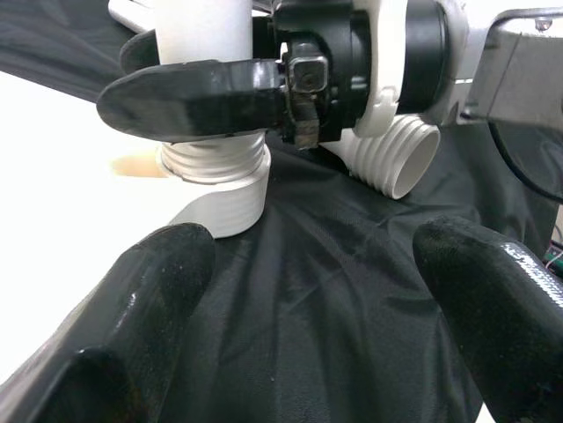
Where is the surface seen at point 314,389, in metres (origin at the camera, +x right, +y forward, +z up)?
(0.009, 0.117, -0.059)

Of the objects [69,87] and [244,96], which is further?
[69,87]

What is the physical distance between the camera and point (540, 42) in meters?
0.117

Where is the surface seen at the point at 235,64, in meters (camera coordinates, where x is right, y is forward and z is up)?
(-0.015, 0.104, 0.042)

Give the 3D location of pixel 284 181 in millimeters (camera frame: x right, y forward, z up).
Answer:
(-1, 191, 15)

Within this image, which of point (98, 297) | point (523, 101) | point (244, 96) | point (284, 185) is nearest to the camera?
point (98, 297)

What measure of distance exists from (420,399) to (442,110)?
0.103 m

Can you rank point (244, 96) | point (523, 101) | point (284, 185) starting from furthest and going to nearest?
1. point (284, 185)
2. point (523, 101)
3. point (244, 96)

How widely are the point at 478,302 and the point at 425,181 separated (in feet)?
0.494

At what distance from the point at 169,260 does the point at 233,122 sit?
0.052 metres

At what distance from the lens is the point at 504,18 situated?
117 mm

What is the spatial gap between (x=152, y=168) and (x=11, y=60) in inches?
6.08

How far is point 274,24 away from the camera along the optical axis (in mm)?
110

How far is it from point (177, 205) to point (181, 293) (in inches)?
2.43

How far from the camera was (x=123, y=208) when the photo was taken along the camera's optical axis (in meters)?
0.126

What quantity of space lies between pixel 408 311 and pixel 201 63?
0.118 metres

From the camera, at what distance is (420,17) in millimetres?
116

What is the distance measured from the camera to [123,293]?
6.1 cm

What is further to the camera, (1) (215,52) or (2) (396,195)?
(2) (396,195)

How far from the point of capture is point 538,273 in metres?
0.064

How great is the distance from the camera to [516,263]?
0.066 metres

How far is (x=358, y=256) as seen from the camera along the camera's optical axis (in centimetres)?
16.1

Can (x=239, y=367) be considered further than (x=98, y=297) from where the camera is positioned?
Yes
